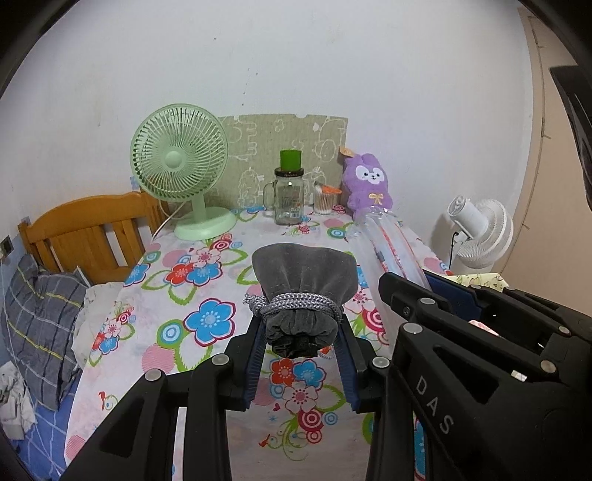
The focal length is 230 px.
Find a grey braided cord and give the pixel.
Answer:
[296, 302]

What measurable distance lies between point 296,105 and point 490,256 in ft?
2.583

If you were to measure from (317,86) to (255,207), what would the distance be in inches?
16.24

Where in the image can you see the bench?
(96, 212)

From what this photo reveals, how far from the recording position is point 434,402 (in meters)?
0.040

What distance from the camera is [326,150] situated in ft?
2.028

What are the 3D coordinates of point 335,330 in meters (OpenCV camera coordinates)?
(0.016, 0.031, 0.095)

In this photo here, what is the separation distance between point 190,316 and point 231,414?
0.173 meters

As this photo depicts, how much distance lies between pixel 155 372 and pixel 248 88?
0.659m

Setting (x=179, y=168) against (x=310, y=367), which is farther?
(x=179, y=168)

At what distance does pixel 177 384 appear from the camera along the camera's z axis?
0.206 ft

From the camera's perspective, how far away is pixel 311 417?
0.208 meters

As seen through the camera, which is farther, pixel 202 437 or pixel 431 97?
pixel 431 97

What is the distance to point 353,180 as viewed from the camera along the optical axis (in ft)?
1.940

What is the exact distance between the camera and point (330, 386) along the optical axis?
242 mm

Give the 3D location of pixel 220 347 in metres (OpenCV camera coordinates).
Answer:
(-0.106, 0.121, 0.282)

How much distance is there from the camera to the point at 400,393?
0.052 meters

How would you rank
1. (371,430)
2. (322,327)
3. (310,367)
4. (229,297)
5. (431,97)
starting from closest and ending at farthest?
1. (322,327)
2. (371,430)
3. (310,367)
4. (229,297)
5. (431,97)

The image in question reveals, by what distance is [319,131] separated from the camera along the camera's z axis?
58.2 centimetres
